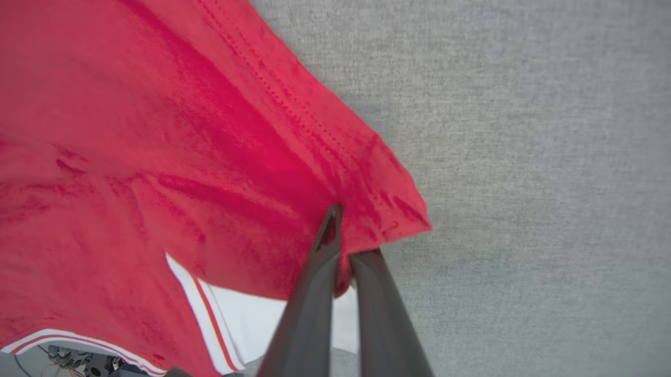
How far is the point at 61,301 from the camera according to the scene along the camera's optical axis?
0.149 m

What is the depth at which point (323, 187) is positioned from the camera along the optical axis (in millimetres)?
112

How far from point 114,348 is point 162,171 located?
0.143 m

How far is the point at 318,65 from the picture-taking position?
10.5cm

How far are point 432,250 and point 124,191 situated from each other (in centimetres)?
15.7

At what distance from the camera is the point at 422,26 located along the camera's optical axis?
100 mm

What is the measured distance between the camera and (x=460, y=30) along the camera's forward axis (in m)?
0.099

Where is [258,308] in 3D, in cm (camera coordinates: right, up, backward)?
(-4.3, -6.7, -14.3)

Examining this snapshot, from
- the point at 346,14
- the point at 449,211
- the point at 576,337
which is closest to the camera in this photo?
the point at 346,14

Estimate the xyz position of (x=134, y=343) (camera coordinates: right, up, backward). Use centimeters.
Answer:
(-12.9, -10.0, -16.0)

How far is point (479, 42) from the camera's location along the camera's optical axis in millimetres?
100

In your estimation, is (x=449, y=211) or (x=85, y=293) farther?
(x=85, y=293)

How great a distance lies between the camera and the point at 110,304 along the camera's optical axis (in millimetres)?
148

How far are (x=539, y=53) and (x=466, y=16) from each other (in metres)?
0.034

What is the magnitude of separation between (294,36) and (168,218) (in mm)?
104

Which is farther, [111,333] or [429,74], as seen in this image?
[111,333]

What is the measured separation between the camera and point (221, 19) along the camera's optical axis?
0.325 ft
